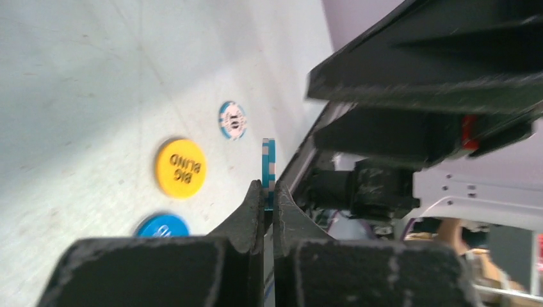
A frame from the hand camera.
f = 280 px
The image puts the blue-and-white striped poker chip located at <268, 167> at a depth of 5.3 inches.
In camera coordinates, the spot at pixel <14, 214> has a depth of 5.6 inches.
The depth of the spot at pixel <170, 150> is 8.6 inches.
